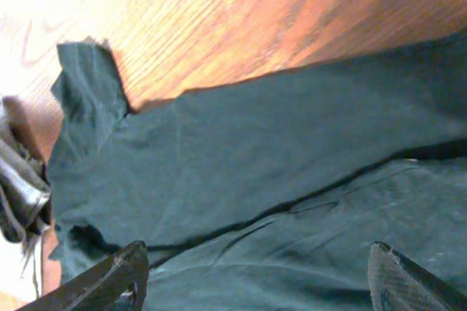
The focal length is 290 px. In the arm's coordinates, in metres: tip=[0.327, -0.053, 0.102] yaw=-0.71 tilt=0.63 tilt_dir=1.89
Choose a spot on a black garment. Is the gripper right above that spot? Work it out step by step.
Black garment: at (185, 176)
Where the gripper would land: (349, 194)
Gap right in the picture ≈ -0.153 m
Gap up in the picture ≈ -0.004 m
Picture right, in the arm's axes = (cos(yaw), sin(yaw)) = (cos(-0.71), sin(-0.71)) = (0.758, -0.652)
Picture up, in the arm's axes = (-sin(yaw), cos(yaw)) = (0.652, 0.758)
Move = gap right × picture right + gap up × picture up = -0.153 × (0.758, -0.652) + (-0.004) × (0.652, 0.758) = (-0.119, 0.097) m
Target = tip + move = (0.327, -0.053) + (-0.119, 0.097) = (0.208, 0.044) m
Distance to move = √((-0.119)² + 0.097²) = 0.154 m
Lined up (within 0.02 m)? 0.154 ≥ 0.02, so no
